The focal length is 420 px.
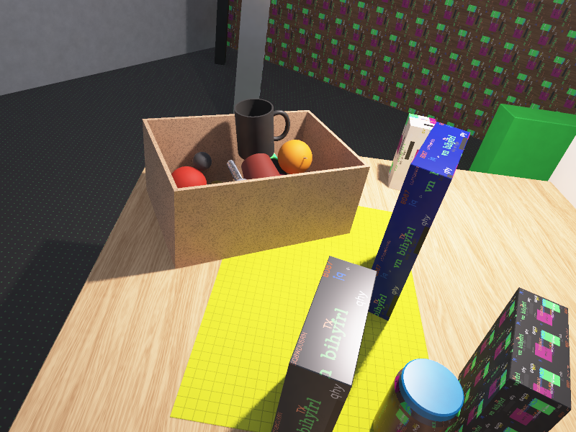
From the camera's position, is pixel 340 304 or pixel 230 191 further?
pixel 230 191

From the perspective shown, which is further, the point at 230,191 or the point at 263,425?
the point at 230,191

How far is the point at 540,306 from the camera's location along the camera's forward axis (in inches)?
20.99

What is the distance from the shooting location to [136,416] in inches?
21.73

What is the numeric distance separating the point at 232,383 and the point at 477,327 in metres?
0.451

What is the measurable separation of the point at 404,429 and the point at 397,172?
2.261ft

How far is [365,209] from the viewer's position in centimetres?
101.2

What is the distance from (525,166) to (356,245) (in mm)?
2022

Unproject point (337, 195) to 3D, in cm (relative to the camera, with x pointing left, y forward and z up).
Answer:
(-9.7, 83.8, 4.0)

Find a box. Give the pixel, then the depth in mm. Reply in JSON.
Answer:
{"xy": [326, 350], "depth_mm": 409}

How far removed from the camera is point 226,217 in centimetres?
74.6

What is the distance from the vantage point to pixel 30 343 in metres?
1.339

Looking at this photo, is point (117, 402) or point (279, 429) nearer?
point (279, 429)

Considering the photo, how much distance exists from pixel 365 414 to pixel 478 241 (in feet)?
1.799

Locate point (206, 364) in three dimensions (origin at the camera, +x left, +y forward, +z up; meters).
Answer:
(0.120, 0.625, -0.219)

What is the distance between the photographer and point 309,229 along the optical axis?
864 mm

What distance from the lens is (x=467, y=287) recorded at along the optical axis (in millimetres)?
847

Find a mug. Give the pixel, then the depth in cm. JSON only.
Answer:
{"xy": [257, 127], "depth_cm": 84.4}

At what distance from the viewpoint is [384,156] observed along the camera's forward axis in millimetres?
2742
